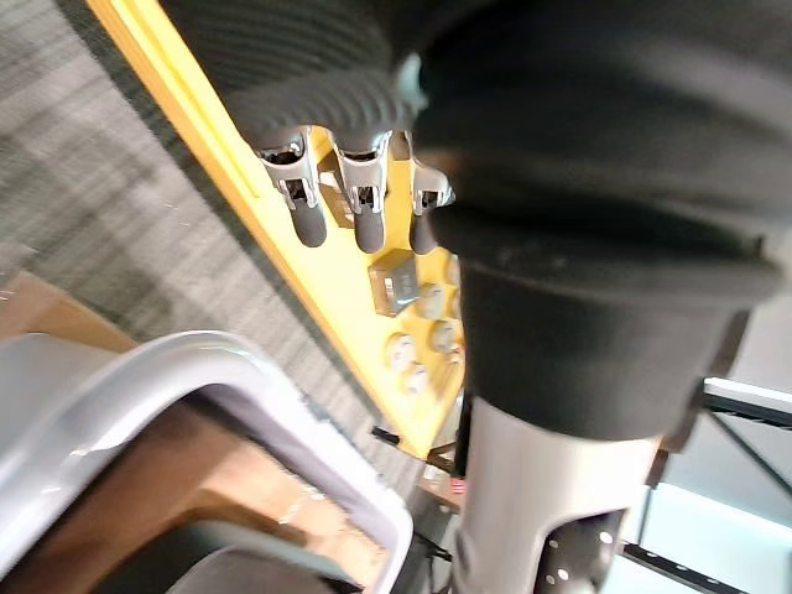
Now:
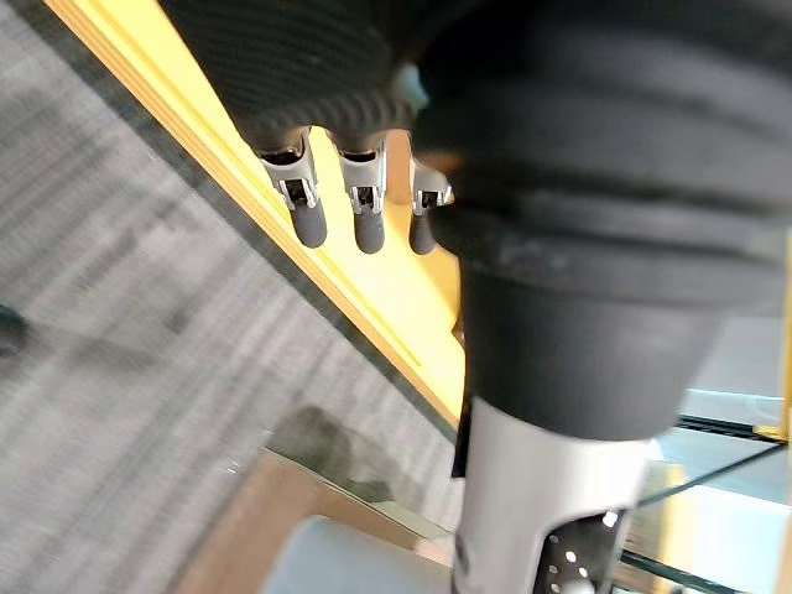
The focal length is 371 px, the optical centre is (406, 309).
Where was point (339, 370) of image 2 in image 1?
[150, 194]
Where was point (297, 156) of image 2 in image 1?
on the gripper
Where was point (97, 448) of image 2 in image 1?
out of view
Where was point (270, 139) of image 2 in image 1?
on the gripper
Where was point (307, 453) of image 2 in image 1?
[83, 285]
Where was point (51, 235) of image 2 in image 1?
out of view
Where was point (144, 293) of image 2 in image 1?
out of view
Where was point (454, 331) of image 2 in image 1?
hidden
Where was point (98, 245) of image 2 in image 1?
out of view
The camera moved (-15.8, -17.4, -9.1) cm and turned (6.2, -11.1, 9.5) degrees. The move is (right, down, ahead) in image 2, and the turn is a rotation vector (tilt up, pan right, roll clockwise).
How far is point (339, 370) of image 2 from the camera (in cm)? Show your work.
Match in image 1: (150, 194)
Lens distortion: small
Corrected for the turn = (150, 194) rotated by (-6.2, 11.1, -9.5) degrees = (238, 279)
Disparity in x = 238 - 339 = -101 px
Pixels from centre = 238 - 406 = -168 px
Depth = (focal length · move right - pixels from centre · move ahead) / disparity = (371 · (-15.8) - (-168) · (-9.1)) / (-101) = (-5861.8 - 1528.8) / (-101) = -7390.6 / (-101) = 73.2 cm
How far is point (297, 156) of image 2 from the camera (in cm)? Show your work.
Match in image 1: it moves with the camera, so can't triangulate
Depth by eye ≈ 12.6 cm
